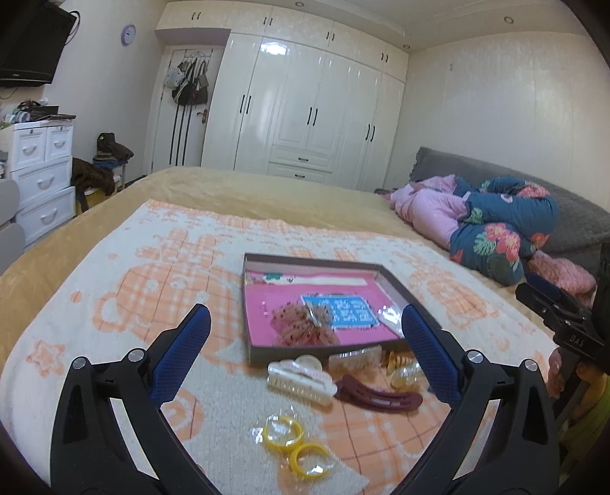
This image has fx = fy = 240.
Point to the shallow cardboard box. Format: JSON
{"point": [376, 267]}
